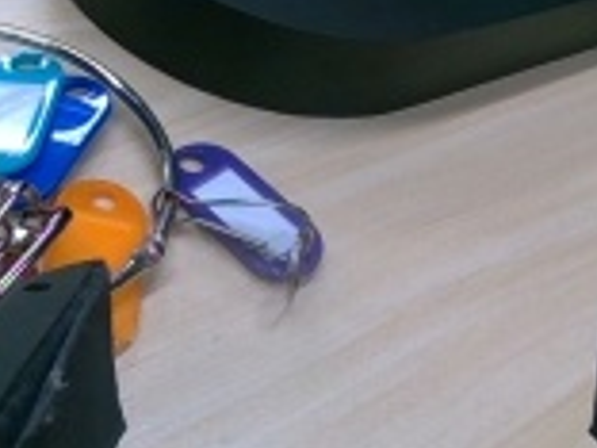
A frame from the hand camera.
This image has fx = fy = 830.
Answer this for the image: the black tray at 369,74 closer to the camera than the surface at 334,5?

yes

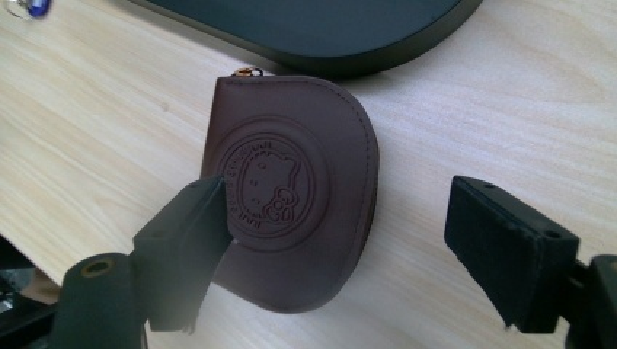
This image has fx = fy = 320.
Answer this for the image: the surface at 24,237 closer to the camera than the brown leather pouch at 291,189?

no

